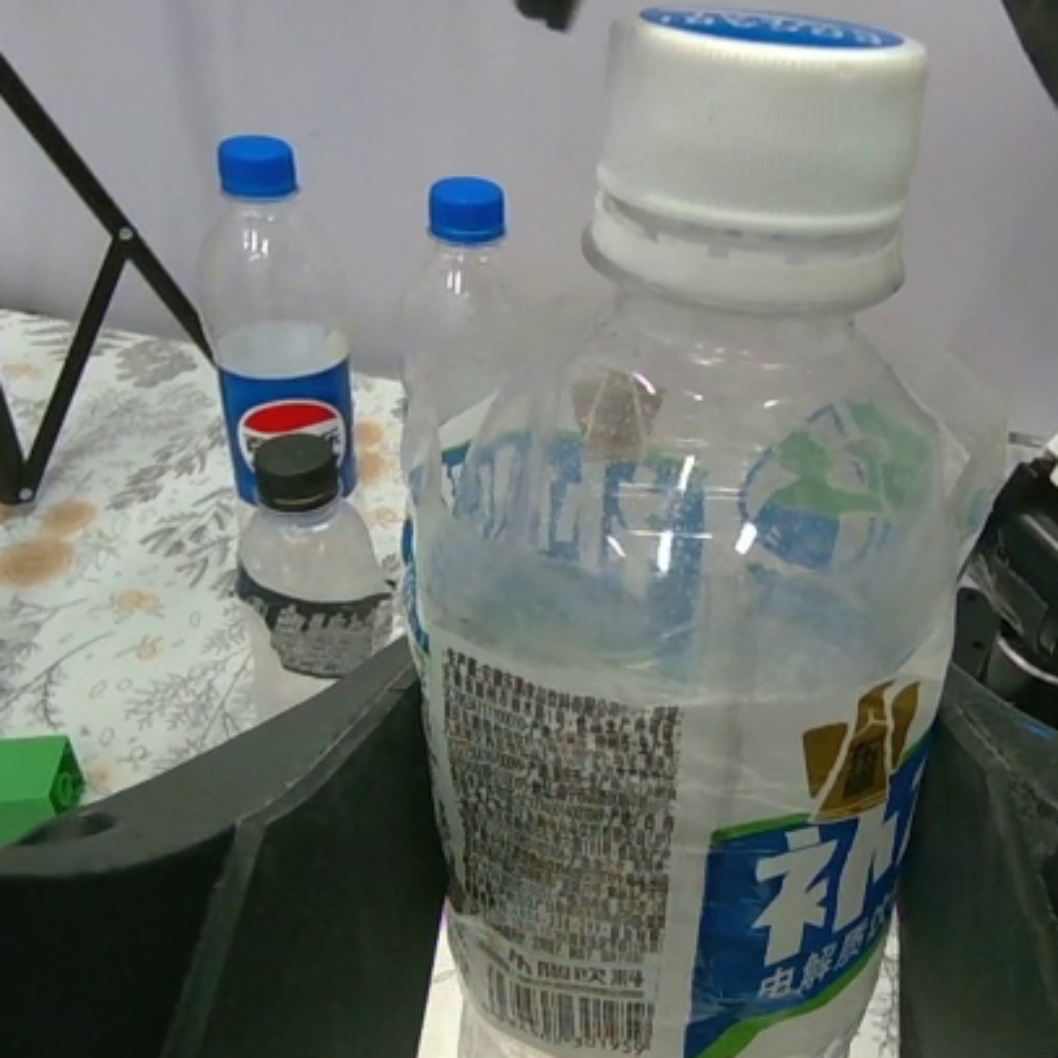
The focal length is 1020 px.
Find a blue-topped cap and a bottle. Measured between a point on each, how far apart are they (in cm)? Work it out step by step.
Blue-topped cap: pixel (796, 35), depth: about 8.6 cm
Bottle: pixel (692, 554), depth: about 9.0 cm
Difference across the image: about 4.5 cm
Depth difference = 9.0 - 8.6 = 0.4 cm
Straight-line distance = sqrt(difference across the image^2 + depth difference^2) = sqrt(4.5^2 + 0.4^2) = 4.5 cm
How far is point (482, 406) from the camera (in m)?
0.103
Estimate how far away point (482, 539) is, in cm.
9.7
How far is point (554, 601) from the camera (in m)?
0.093
